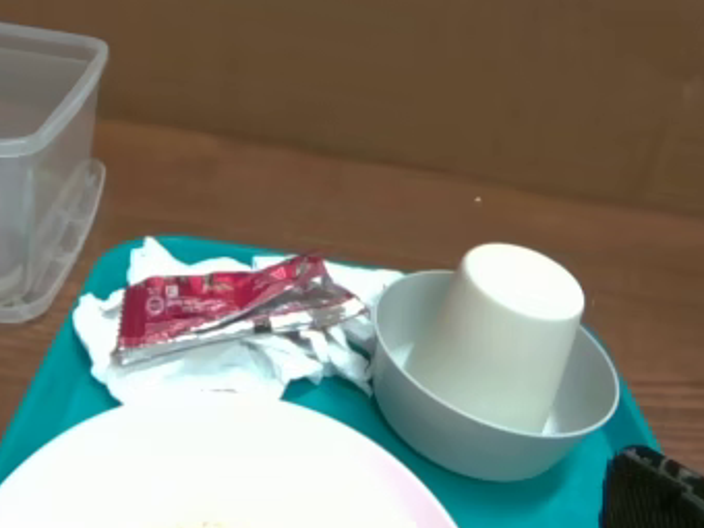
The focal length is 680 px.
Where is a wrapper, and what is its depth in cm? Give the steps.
Pixel: (222, 299)
Edges: (119, 326), (338, 284)
Size in pixels = √((338 - 119)² + (326 - 284)²) = 223 px
Actual size ≈ 11.5 cm
Depth = focal length × actual size / size in pixels = 680 × 11.5 / 223 = 35.1 cm
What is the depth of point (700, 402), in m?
0.396
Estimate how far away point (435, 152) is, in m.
0.618
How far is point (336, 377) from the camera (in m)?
0.349
